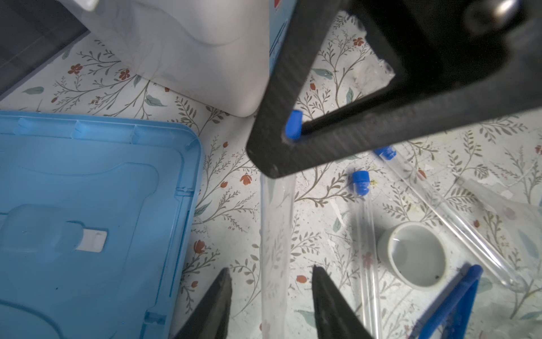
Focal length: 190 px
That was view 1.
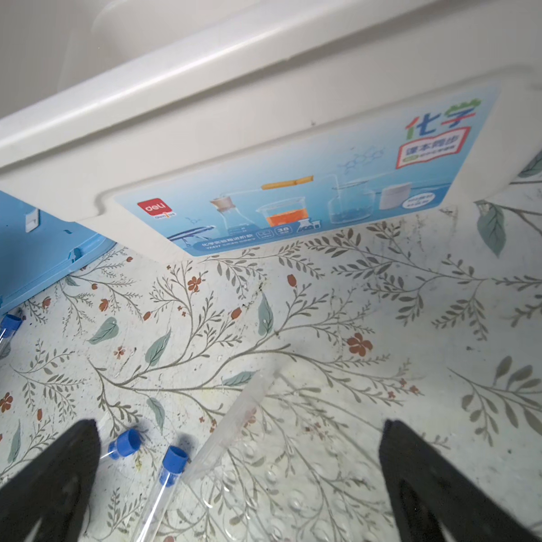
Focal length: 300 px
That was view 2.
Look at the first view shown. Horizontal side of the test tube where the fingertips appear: left
